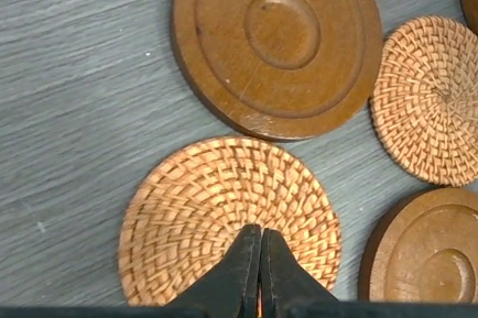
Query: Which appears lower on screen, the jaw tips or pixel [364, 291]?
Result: pixel [364, 291]
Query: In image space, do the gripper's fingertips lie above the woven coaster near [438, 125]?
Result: no
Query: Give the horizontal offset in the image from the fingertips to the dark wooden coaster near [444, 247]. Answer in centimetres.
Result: right by 10.2 centimetres
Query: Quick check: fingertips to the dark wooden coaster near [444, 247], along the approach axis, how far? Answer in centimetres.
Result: 4.4 centimetres
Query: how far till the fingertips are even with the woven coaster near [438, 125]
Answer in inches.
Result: 3.9 inches
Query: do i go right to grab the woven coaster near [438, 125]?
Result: yes
